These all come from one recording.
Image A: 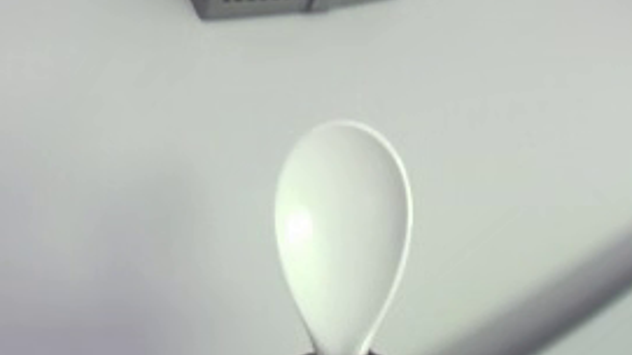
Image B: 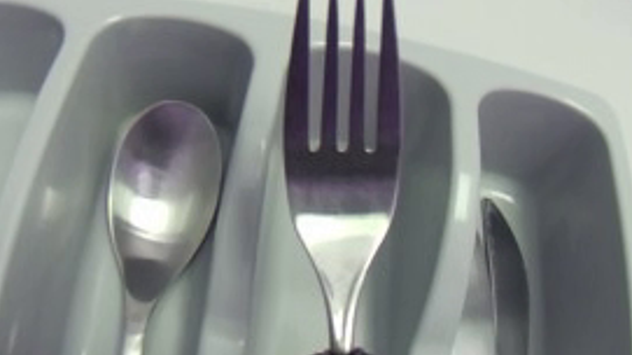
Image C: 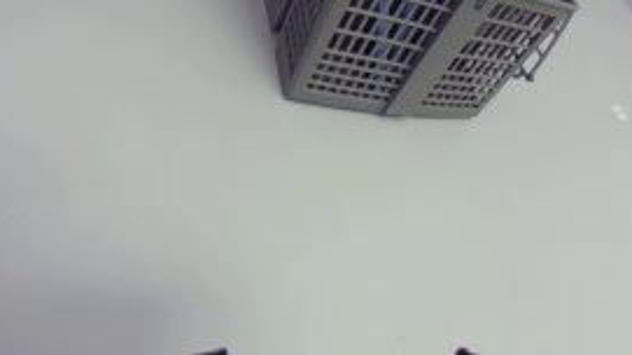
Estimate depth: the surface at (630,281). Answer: I'd say 13.4 inches.
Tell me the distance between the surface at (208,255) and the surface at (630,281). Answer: roughly 11.9 inches
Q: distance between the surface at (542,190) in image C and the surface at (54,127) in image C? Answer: Around 12.5 inches, point to point.
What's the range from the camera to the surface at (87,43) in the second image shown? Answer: It's roughly 6.2 inches from the lens.
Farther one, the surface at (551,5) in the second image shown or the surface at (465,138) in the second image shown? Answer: The surface at (551,5) in the second image shown is further.
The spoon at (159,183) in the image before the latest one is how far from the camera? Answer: 7.0 inches.
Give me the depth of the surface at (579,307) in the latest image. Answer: The camera is 12.1 inches from the surface at (579,307) in the latest image.
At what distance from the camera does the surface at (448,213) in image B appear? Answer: Approximately 6.1 inches.
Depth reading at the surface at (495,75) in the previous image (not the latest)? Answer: Close to 7.0 inches.
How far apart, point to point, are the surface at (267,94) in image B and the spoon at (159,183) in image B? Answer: I'd say 2.0 inches.
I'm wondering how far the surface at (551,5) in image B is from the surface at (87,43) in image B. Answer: That's roughly 11.0 inches.
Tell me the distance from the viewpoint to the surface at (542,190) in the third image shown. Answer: Looks like 14.0 inches.
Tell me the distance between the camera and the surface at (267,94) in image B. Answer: Around 6.3 inches.
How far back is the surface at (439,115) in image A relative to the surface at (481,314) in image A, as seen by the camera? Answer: Around 2.3 inches, I think.
